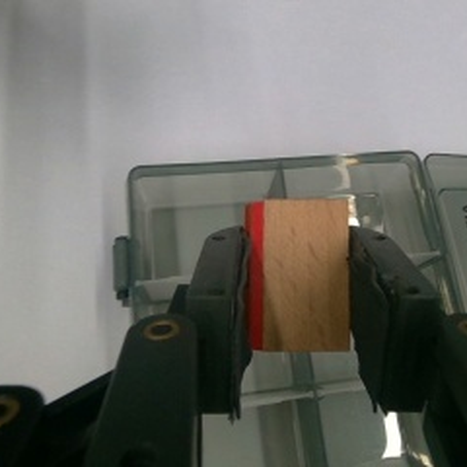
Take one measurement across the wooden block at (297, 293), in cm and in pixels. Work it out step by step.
Actual size ≈ 3.0 cm
Opposite edges: (297, 199), (297, 351)
Apparent size = 351 − 199 = 152 px
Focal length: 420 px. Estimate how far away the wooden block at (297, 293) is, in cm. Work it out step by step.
Distance = focal length × actual size ÷ apparent size = 420 × 3.0 ÷ 152 = 8.3 cm
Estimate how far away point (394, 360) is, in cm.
7.1
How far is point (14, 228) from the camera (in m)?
0.20
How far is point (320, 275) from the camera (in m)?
0.08
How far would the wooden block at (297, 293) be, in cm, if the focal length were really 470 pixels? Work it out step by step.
Distance = focal length × actual size ÷ apparent size = 470 × 3.0 ÷ 152 = 9.3 cm
